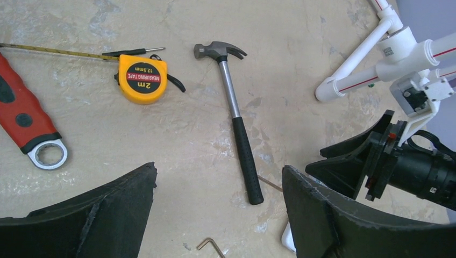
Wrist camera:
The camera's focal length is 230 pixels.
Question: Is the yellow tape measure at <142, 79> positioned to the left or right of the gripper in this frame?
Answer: left

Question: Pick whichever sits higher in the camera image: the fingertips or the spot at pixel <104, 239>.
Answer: the fingertips

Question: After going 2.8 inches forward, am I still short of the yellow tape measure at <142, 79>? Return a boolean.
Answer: true

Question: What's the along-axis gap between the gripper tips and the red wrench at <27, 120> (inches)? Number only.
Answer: 3

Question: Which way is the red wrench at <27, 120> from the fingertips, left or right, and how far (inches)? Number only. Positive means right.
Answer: -8

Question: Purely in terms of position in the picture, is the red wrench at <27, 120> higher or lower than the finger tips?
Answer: higher

